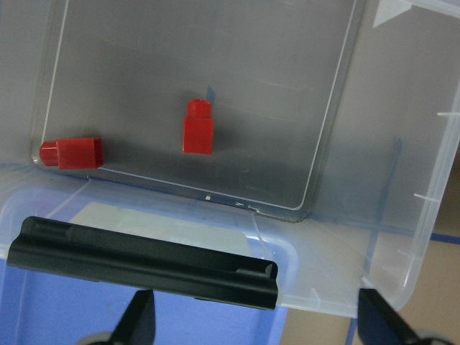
[request] How much lateral travel brings the tool tip in line with the latch at pixel (144, 262), in cm? Roughly is fine.
[reply] left by 7
[request] What's the z-distance of the latch at pixel (144, 262) from the camera, in cm? Roughly is fine. Number only.
[reply] 22
